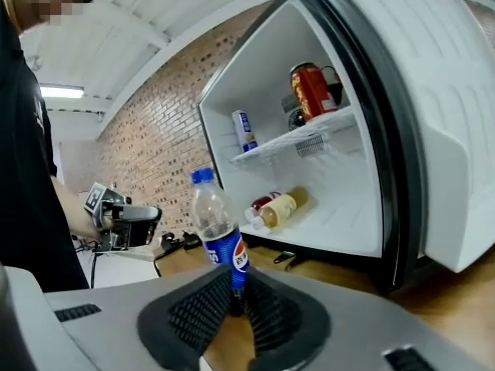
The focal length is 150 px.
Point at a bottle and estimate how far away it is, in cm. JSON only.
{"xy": [212, 209], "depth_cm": 20.8}
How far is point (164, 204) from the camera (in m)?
1.91
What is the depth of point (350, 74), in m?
0.13
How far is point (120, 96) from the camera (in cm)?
191.3
